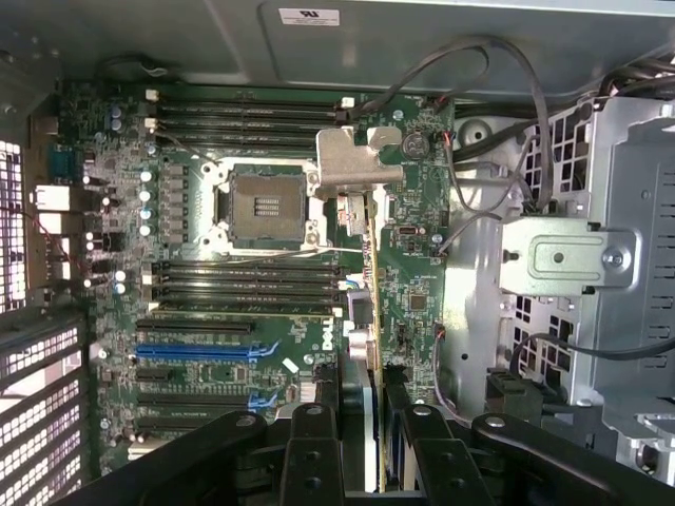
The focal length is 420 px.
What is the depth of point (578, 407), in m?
0.263
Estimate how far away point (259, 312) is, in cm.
32.6
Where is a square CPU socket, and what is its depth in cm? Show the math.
Pixel: (268, 205)
Edges: (230, 206), (305, 208)
Span in pixels = √((305 − 230)² + (208 − 206)²) = 75 px
True span ≈ 5.8 cm
Distance = focal length × true span / span in pixels = 420 × 5.8 / 75 = 32.5 cm
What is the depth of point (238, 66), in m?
0.283
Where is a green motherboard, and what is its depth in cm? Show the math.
Pixel: (179, 294)
Edges: (96, 278), (442, 285)
Span in pixels = √((442 − 96)² + (285 − 278)²) = 346 px
True span ≈ 27.3 cm
Distance = focal length × true span / span in pixels = 420 × 27.3 / 346 = 33.1 cm
